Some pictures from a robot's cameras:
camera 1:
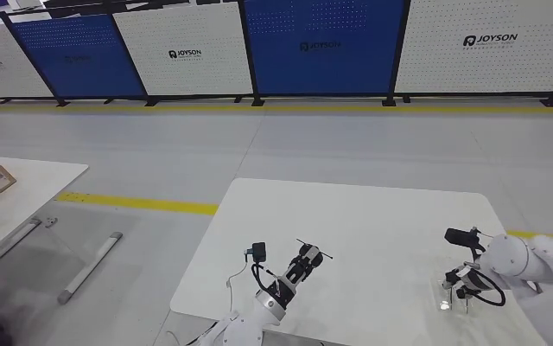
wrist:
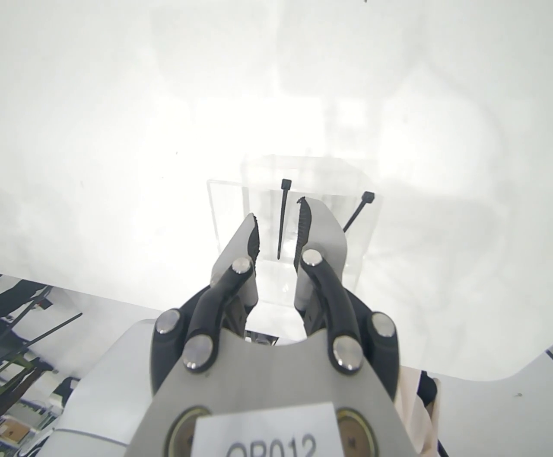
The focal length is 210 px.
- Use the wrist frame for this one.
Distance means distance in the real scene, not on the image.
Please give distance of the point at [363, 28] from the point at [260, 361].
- Approx. 153 mm.
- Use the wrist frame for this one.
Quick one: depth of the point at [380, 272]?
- Approx. 163 mm.
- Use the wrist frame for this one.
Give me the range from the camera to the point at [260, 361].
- Approx. 65 mm.
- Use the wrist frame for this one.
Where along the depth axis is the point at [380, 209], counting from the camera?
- Approx. 138 mm.
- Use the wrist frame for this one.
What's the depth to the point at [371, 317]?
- Approx. 64 mm.
